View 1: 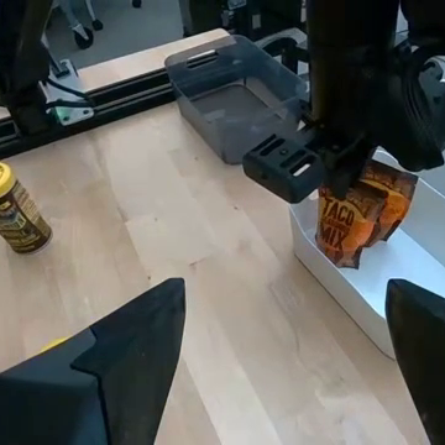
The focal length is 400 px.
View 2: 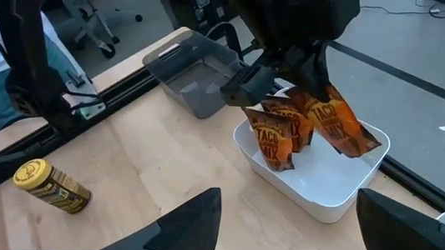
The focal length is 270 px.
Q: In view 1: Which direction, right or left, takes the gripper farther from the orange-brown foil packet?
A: Left
